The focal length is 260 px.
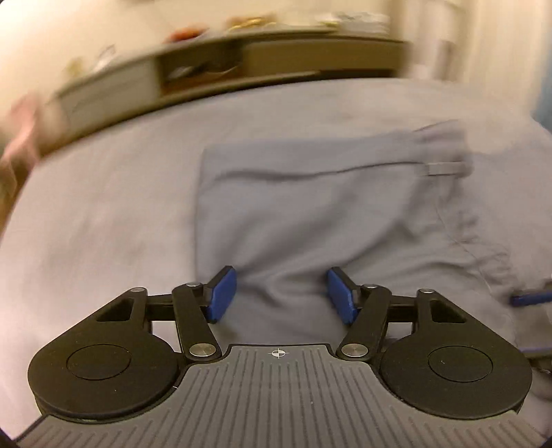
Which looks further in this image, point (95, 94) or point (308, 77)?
point (308, 77)

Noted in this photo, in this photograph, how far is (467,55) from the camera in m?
1.26

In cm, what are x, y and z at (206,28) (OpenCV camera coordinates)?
(-50.0, -121.9, 127.6)

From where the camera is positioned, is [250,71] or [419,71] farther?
[419,71]

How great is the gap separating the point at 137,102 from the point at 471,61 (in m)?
2.30

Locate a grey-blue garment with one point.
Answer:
(345, 214)

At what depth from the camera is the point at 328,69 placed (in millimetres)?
1400

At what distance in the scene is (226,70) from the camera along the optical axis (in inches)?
53.94

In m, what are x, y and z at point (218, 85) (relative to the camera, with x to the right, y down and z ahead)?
(-0.363, -0.733, 1.277)

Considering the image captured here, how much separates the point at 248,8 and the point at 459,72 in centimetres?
163.5

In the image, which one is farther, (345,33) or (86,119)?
(345,33)

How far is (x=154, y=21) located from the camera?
109.4cm

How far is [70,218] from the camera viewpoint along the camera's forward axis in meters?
0.23

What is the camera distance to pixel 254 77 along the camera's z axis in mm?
1300

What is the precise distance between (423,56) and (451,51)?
10.60 inches

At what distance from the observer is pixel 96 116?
3.592ft

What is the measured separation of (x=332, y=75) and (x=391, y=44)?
1.729ft

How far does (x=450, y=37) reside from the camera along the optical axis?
4.106 feet
